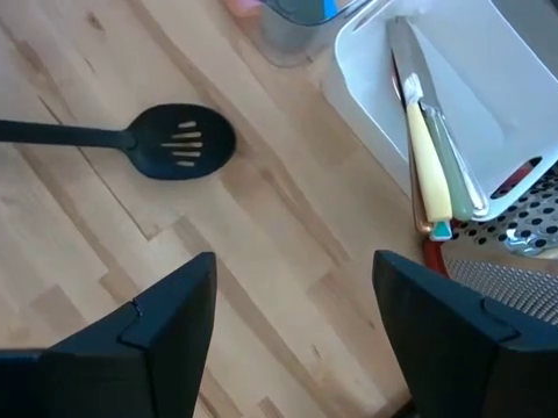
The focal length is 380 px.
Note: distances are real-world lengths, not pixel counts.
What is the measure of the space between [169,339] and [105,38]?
370mm

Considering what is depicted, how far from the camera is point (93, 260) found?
13.41 inches

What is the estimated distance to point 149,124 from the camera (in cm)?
34.4

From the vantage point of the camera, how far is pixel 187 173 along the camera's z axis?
34.0 cm

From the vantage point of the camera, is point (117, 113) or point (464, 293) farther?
point (117, 113)

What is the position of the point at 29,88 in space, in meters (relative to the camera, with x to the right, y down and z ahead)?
(-0.231, -0.111, 0.339)

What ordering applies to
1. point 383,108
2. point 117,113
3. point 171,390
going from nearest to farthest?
point 171,390 → point 117,113 → point 383,108

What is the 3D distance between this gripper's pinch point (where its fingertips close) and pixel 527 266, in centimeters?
23.2

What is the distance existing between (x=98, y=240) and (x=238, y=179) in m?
0.14

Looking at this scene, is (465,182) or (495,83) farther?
(495,83)

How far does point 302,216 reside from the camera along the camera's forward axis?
370 mm

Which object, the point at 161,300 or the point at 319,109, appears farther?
the point at 319,109

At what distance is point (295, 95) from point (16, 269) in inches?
12.04

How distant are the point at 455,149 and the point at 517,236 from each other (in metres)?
0.09

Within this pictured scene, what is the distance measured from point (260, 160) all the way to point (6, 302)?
0.866 ft

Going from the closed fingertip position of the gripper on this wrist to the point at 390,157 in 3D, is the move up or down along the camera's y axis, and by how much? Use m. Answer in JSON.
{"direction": "up", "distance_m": 0.066}

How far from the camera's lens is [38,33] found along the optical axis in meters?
0.34

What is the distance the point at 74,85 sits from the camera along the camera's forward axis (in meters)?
0.34

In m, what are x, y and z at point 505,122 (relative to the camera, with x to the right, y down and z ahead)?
(0.229, -0.088, 0.388)

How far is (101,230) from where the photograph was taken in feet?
1.12

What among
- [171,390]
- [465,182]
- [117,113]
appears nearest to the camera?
[171,390]

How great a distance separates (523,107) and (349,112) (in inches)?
6.54

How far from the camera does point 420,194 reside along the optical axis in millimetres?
308

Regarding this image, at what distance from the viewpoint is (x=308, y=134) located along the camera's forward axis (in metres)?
0.37

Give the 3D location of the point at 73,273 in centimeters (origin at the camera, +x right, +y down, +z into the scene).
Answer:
(-18.7, 5.9, 33.8)

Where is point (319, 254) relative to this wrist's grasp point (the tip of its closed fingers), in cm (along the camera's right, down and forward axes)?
(3.1, 2.6, 26.1)

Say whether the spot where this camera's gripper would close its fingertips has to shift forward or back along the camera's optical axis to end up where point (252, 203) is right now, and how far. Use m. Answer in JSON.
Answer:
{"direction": "forward", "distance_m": 0.254}
